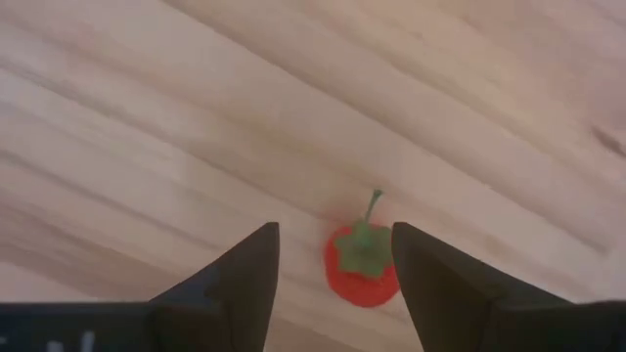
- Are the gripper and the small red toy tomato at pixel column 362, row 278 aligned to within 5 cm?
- Yes.
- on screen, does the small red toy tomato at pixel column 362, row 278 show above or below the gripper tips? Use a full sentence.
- In the image, the small red toy tomato at pixel column 362, row 278 is below the gripper tips.
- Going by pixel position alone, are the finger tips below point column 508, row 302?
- No.
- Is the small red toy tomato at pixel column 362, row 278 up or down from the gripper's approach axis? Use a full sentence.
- In gripper coordinates, pointing straight at the small red toy tomato at pixel column 362, row 278 requires the gripper to move down.
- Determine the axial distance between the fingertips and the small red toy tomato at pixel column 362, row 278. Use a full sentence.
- The remaining forward travel before the fingers are even with the small red toy tomato at pixel column 362, row 278 is 17 mm.
